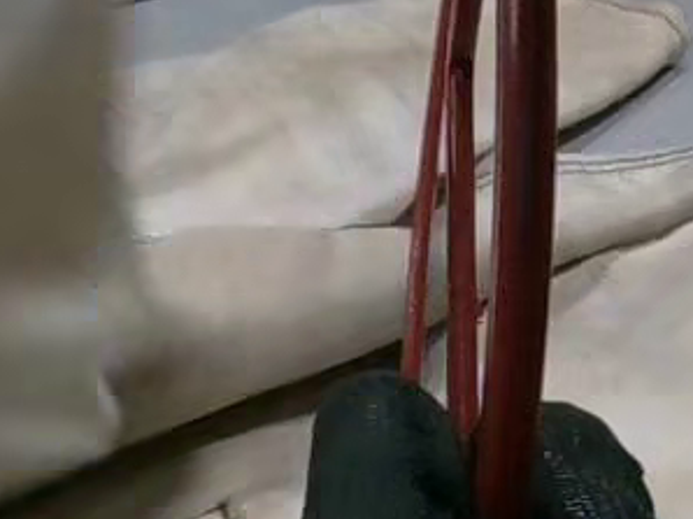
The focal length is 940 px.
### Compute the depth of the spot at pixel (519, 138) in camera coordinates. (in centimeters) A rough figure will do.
Looks like 7 cm.

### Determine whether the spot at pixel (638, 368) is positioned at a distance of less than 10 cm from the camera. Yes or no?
no

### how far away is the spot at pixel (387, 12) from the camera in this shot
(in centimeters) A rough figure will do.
Maybe 50 cm.

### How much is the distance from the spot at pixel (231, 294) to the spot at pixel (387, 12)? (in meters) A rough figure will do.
Just about 0.30 m.

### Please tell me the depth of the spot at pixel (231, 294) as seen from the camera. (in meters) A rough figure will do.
Roughly 0.23 m.

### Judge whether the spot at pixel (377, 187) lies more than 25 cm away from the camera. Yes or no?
yes

